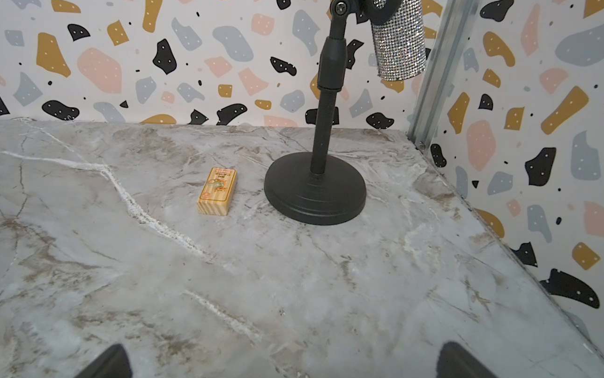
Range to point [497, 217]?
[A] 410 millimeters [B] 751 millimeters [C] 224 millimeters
A
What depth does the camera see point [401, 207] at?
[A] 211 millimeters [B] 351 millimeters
B
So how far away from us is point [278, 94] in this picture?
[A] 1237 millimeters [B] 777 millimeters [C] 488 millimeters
C
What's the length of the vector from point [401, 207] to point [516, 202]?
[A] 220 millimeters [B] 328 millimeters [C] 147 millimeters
C
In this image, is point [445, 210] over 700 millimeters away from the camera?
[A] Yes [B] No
B
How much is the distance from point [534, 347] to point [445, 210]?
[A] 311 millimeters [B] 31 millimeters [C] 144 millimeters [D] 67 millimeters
C
